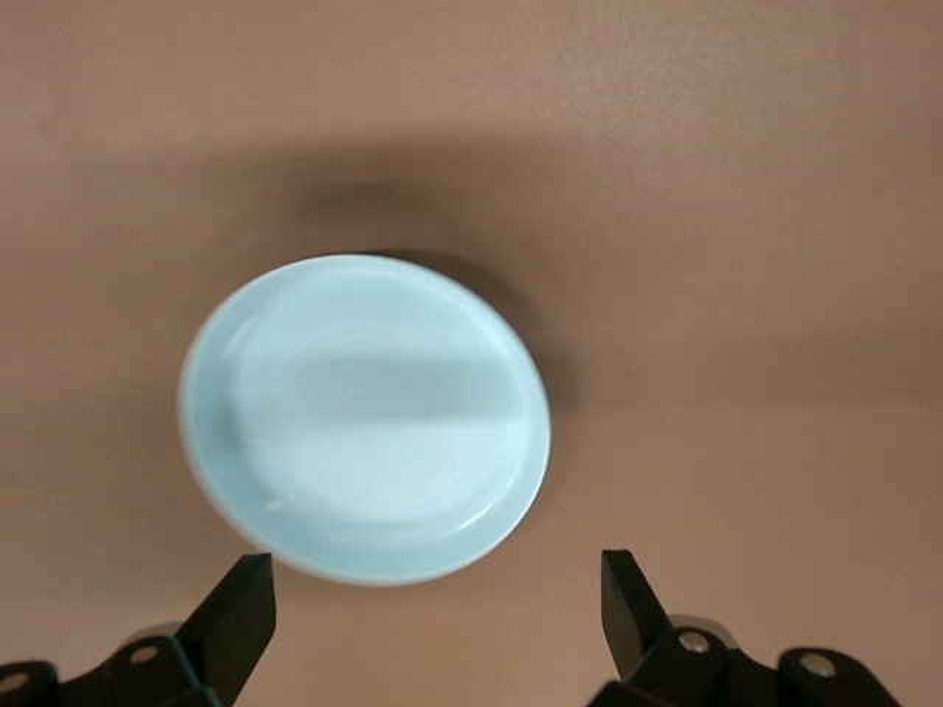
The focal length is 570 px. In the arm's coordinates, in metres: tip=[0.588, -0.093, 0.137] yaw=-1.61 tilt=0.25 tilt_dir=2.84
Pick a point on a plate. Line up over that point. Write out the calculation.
Plate: at (364, 413)
Spot straight below the gripper: (467, 383)
Gap right in the image ≈ -0.054 m
Gap up in the image ≈ -0.017 m
Image right, in the arm's axes = (cos(yaw), sin(yaw)) = (cos(-1.61), sin(-1.61)) = (-0.039, -0.999)
Image up, in the arm's axes = (-sin(yaw), cos(yaw)) = (0.999, -0.039)
Move = gap right · image right + gap up · image up = -0.054 · (-0.039, -0.999) + (-0.017) · (0.999, -0.039) = (-0.015, 0.055) m
Goal = tip + move = (0.588, -0.093) + (-0.015, 0.055) = (0.573, -0.038) m
Distance to move = √((-0.015)² + 0.055²) = 0.057 m
Lined up before moving (within 0.02 m)? 0.057 ≥ 0.02, so no
